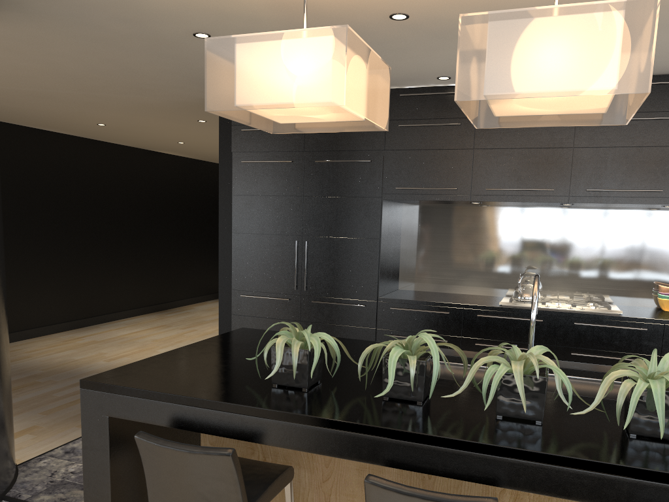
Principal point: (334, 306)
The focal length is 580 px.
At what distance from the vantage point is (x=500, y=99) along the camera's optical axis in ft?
5.73

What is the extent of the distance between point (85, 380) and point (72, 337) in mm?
6286

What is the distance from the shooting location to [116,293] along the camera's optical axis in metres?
9.11

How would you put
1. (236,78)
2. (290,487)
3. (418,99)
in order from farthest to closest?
(418,99) → (290,487) → (236,78)

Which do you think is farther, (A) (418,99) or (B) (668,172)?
(A) (418,99)

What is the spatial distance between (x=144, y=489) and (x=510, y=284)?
12.5ft

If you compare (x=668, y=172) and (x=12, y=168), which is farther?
(x=12, y=168)

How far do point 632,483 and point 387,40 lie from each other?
287 centimetres

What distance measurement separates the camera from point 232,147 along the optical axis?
519 centimetres

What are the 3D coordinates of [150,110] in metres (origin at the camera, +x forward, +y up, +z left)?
(5.99, 2.03, 1.91)

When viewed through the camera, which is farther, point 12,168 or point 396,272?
point 12,168

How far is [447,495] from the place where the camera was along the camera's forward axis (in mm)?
1529

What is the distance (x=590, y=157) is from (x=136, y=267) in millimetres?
7389

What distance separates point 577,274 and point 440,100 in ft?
6.18

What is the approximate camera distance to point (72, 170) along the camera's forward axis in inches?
318

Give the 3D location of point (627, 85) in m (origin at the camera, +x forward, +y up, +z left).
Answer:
(1.62, 0.62, -0.82)

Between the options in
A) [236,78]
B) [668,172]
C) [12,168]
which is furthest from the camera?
[12,168]

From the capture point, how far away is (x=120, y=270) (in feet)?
30.0

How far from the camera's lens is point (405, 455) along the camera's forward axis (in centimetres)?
168

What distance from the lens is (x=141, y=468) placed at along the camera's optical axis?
7.39 feet

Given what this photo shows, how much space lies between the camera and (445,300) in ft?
15.9

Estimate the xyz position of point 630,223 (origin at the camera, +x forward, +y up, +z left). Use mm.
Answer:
(4766, 686, -2448)

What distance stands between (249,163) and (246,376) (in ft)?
11.0
